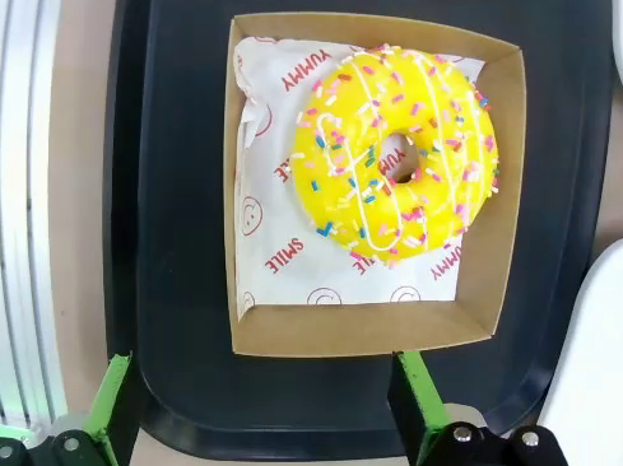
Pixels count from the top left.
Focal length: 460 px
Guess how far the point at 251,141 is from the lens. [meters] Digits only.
0.204
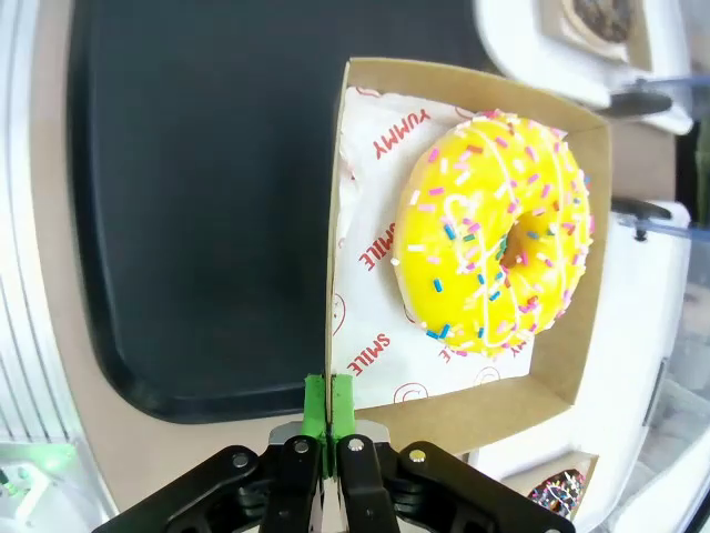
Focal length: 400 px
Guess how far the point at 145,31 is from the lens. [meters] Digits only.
0.188
